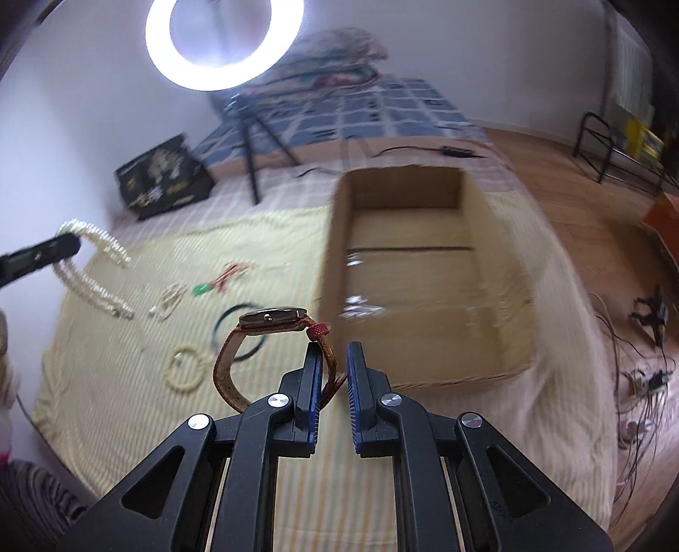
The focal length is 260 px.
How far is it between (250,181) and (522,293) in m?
0.429

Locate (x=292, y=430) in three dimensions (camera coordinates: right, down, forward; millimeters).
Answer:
(-12, 44, 68)

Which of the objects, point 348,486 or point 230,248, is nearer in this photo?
point 348,486

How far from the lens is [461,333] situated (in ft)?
0.719

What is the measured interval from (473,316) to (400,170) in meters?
0.198

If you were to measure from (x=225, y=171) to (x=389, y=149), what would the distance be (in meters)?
0.371

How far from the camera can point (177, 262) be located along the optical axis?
36.2cm

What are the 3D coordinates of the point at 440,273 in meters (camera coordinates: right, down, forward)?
(0.115, -0.009, 0.266)

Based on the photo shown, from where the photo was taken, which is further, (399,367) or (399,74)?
(399,74)

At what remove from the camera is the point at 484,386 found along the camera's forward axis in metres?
0.188

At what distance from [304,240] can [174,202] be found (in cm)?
34.7

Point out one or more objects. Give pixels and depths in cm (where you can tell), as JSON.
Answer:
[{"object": "pale bead bracelet", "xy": [187, 367]}, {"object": "brown-strapped wristwatch", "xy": [272, 321], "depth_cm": 11.1}, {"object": "dark bangle", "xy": [225, 323]}, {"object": "open cardboard box", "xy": [408, 272], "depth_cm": 27.4}]

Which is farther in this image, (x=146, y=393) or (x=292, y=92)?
(x=292, y=92)

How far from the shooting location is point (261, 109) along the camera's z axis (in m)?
0.945

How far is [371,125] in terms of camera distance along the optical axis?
620 mm

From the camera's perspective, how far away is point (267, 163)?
0.514 meters

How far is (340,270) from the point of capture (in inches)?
10.48

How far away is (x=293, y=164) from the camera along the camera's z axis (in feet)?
1.589
